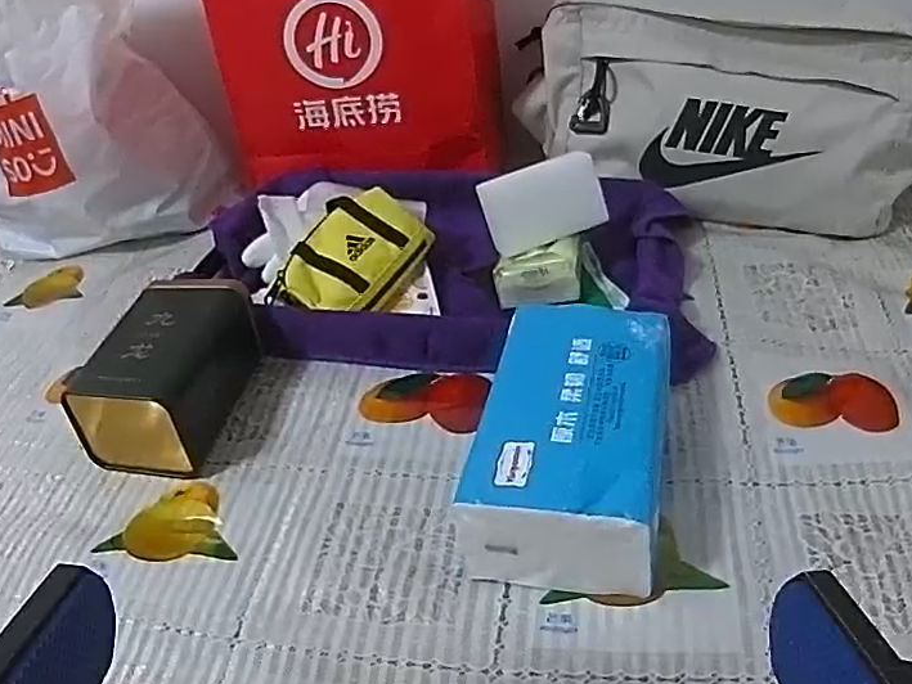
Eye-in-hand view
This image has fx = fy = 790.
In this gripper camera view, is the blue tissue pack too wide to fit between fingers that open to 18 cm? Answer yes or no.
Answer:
No.
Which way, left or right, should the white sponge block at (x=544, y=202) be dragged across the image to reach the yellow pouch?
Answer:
Left.
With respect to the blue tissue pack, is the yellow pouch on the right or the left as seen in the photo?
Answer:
Left.
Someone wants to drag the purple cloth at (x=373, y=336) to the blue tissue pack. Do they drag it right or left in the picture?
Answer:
Right.
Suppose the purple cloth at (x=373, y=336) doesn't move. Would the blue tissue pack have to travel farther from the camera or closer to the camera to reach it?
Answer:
Farther.
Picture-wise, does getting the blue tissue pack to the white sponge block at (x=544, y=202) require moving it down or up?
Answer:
Up.
